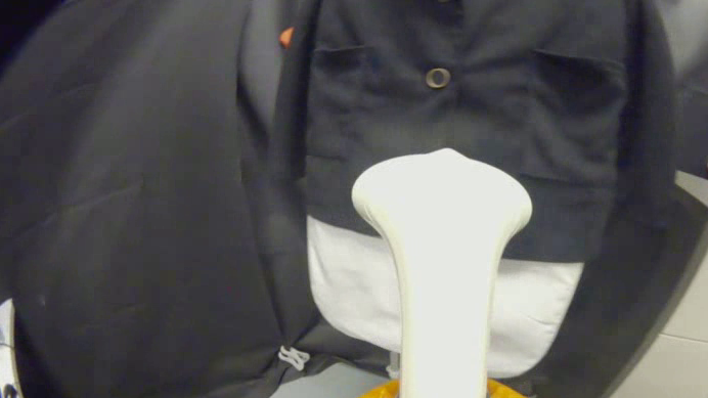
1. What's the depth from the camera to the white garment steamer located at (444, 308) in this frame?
11.6 cm
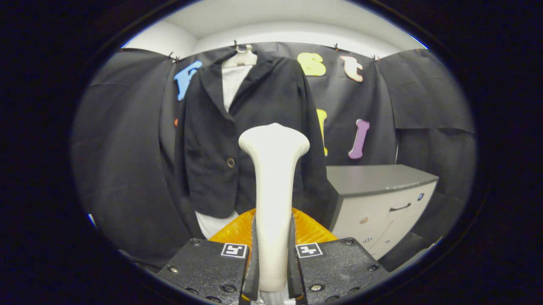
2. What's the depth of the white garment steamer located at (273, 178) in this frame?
12.6 cm
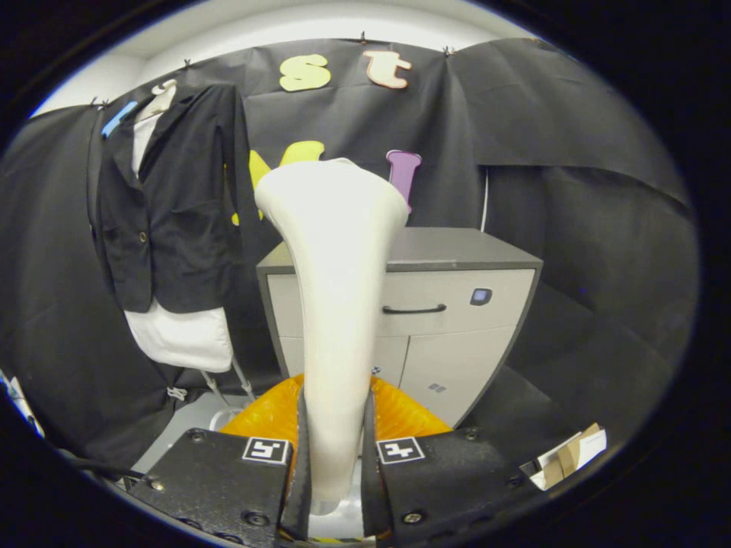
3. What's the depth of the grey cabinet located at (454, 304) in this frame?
43.8 cm
